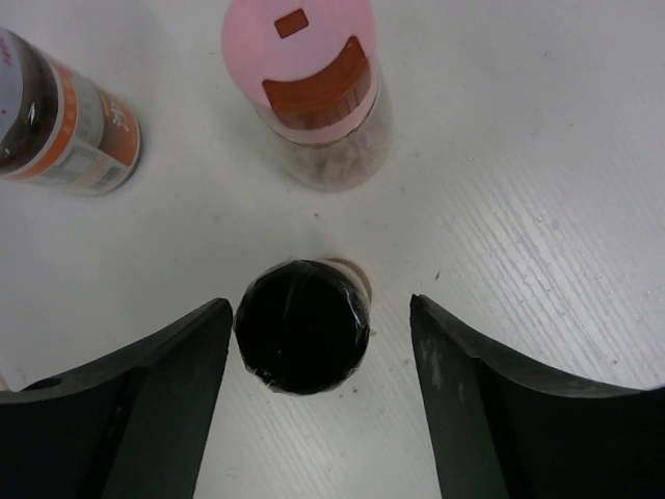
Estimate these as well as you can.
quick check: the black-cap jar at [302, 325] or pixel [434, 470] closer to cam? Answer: The black-cap jar at [302, 325].
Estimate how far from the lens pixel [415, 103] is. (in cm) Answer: 21.8 cm.
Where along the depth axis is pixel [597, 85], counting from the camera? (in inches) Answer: 8.2 in.
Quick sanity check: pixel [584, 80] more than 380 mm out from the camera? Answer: No.
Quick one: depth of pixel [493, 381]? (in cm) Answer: 7.5 cm.
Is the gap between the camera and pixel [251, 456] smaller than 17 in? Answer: Yes.
